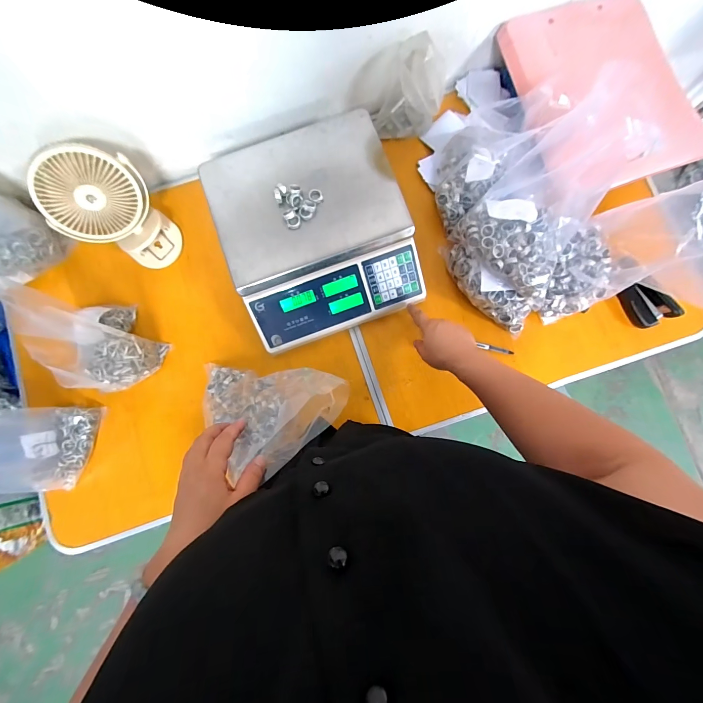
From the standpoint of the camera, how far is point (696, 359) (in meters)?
1.205

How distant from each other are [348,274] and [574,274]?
1.189ft

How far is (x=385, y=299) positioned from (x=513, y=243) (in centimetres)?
20.7

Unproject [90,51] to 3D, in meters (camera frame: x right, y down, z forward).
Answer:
(-0.376, -0.431, 0.462)

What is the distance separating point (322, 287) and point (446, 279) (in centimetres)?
23.1

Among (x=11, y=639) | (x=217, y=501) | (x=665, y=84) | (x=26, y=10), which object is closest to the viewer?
(x=217, y=501)

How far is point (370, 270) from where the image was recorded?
519 millimetres

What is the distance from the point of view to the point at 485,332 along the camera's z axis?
0.576 metres

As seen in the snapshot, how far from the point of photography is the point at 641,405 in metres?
1.206

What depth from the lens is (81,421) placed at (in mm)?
543

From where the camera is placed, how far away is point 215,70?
538 millimetres

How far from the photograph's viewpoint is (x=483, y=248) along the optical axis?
19.37 inches

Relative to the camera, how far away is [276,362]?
581 millimetres

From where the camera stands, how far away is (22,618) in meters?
1.184

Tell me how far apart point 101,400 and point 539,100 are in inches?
32.55

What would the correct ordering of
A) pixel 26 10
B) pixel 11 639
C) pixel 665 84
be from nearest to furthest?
pixel 26 10
pixel 665 84
pixel 11 639

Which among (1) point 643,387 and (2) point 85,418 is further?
(1) point 643,387

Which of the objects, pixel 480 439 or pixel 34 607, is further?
pixel 34 607

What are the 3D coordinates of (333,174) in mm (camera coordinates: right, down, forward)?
(-28, -275, 499)

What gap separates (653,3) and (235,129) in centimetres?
96.6

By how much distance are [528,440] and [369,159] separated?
0.452 metres

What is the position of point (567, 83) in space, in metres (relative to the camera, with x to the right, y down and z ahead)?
(0.323, -0.401, 0.480)
